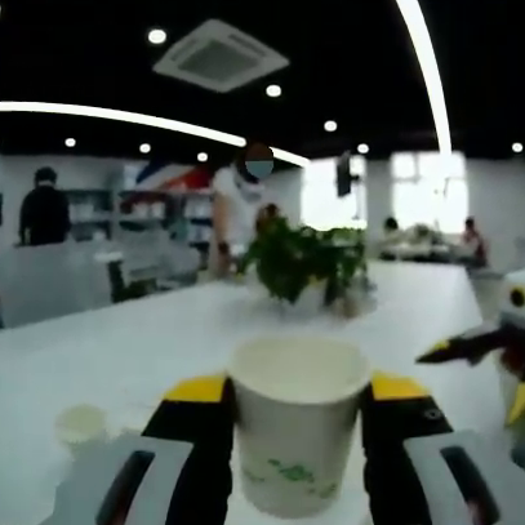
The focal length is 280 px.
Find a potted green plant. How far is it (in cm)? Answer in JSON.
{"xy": [305, 262], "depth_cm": 77.2}
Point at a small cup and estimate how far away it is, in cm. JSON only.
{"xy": [81, 426], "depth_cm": 19.9}
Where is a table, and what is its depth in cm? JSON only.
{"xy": [105, 355], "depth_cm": 51.9}
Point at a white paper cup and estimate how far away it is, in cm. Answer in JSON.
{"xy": [298, 439], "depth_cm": 8.2}
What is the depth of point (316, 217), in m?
5.617
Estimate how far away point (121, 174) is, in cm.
435.2
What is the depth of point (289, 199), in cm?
593.7
